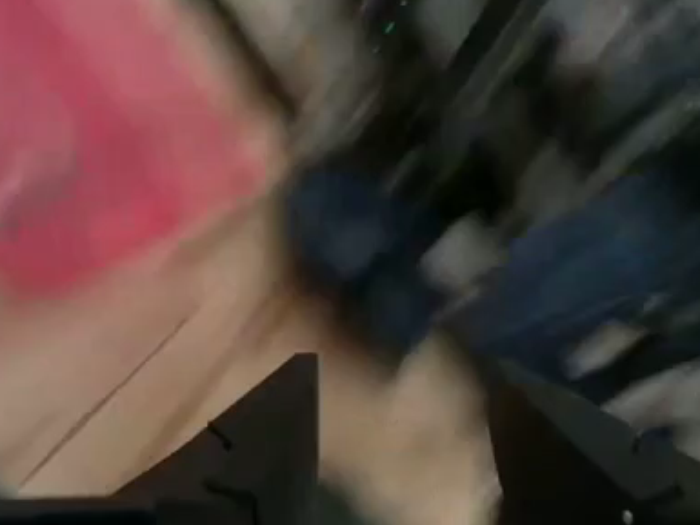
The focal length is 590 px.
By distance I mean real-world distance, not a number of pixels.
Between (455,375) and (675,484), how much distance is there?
0.536m

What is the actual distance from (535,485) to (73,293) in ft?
0.903

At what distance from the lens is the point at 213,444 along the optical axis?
70 mm

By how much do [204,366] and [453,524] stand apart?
259mm

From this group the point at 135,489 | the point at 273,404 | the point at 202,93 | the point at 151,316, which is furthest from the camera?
the point at 202,93

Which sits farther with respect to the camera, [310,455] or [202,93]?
[202,93]

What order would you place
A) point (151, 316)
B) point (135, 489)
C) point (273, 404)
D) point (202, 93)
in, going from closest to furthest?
point (135, 489) < point (273, 404) < point (151, 316) < point (202, 93)

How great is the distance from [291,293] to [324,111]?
0.241 metres

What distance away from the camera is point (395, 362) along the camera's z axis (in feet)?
1.670

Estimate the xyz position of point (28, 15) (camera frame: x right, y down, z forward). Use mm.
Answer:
(-193, -148, 357)

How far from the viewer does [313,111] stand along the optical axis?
1.943 ft

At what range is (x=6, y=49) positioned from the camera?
335 millimetres

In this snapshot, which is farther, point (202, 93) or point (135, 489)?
point (202, 93)

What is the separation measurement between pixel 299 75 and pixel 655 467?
22.89 inches

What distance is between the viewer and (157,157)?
1.284ft

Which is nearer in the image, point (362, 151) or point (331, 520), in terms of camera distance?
point (331, 520)

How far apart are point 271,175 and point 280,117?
0.079 meters

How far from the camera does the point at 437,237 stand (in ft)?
1.805

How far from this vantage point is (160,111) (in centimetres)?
41.4

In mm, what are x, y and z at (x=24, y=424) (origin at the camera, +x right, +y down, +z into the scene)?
(-142, 70, 254)

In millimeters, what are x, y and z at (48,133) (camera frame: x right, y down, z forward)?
(-169, -72, 332)

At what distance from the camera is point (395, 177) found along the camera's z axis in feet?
1.822

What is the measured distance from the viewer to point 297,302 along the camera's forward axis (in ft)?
1.451
